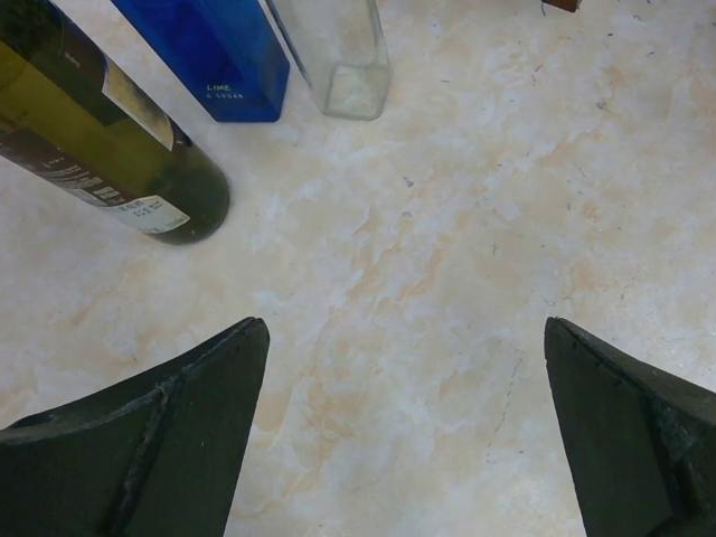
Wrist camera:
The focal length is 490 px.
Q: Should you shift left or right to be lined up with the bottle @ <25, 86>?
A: left
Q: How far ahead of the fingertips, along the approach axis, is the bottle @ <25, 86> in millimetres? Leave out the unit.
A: 116
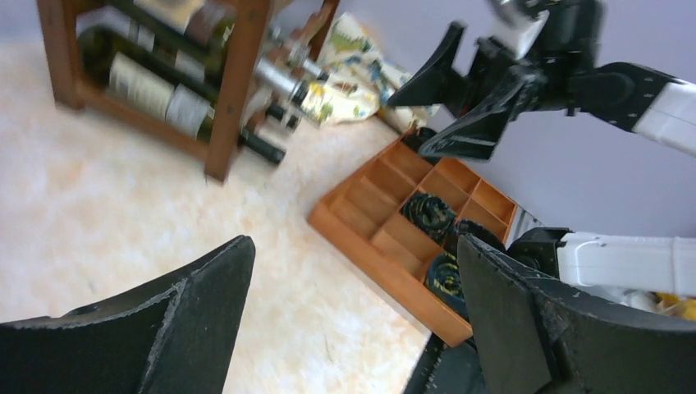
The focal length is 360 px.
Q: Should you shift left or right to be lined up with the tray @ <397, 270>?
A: right
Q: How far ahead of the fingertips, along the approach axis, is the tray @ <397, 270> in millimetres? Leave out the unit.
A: 140
